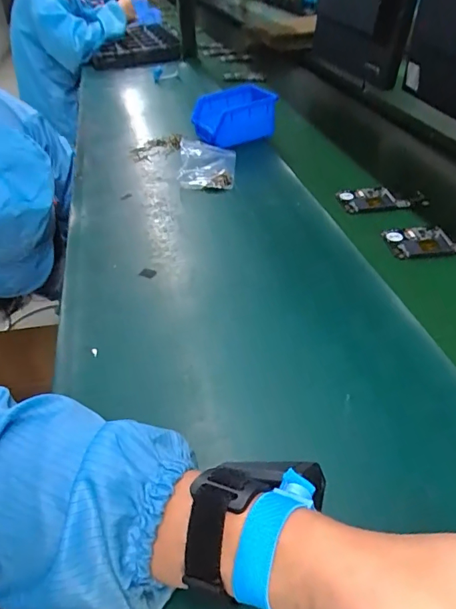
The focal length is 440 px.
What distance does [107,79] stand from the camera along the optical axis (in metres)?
1.168

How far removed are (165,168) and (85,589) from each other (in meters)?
0.653

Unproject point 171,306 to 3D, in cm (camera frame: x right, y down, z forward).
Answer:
(-6.3, 0.3, 49.6)

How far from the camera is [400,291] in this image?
557mm

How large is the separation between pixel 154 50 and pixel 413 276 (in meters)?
1.049

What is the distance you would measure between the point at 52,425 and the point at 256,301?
0.888 feet

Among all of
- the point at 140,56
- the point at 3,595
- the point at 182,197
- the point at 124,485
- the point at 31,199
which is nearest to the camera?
the point at 124,485

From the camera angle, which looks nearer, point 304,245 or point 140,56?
point 304,245

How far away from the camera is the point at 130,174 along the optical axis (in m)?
0.764

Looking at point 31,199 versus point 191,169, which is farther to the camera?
point 191,169

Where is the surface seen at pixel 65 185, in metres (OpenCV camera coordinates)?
(-0.320, -0.233, 0.870)

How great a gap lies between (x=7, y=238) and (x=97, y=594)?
0.492 metres

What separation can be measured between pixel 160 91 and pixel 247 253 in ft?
2.355

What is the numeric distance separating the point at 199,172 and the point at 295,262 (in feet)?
0.870

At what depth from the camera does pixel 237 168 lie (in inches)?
30.89

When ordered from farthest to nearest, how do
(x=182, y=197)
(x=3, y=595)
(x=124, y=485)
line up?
(x=182, y=197), (x=3, y=595), (x=124, y=485)

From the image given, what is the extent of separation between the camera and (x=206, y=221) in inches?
24.43

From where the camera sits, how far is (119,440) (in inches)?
10.29

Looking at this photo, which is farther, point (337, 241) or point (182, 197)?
point (182, 197)

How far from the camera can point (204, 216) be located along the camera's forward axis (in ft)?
2.087

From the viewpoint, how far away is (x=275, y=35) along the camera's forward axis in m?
1.275

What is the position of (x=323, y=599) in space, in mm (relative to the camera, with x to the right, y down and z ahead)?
(41, 128, 191)

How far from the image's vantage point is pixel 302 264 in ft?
1.803
